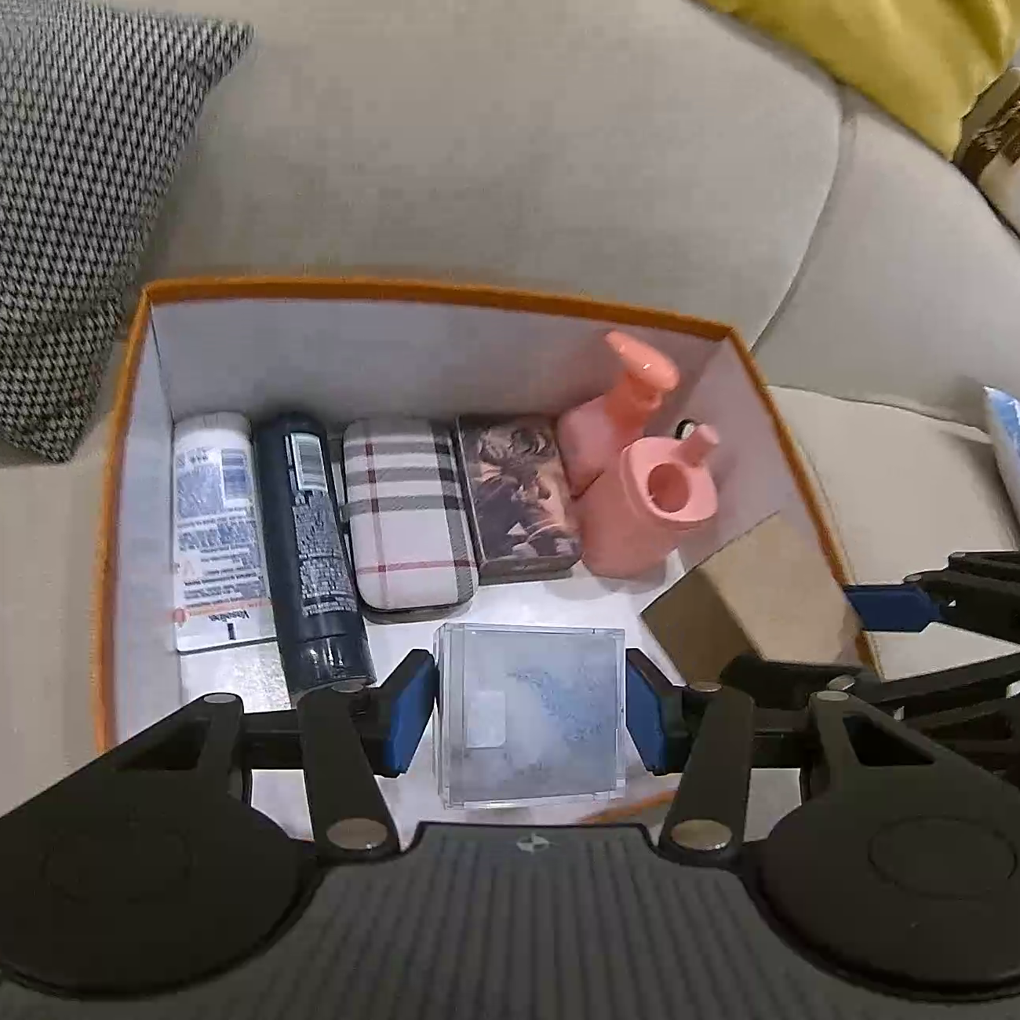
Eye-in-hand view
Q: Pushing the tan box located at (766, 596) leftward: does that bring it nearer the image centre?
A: Yes
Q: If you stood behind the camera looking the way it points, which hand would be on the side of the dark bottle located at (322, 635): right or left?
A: Left
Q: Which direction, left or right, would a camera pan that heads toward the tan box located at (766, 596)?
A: Right
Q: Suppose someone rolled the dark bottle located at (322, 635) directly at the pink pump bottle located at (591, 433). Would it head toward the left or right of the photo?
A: Right
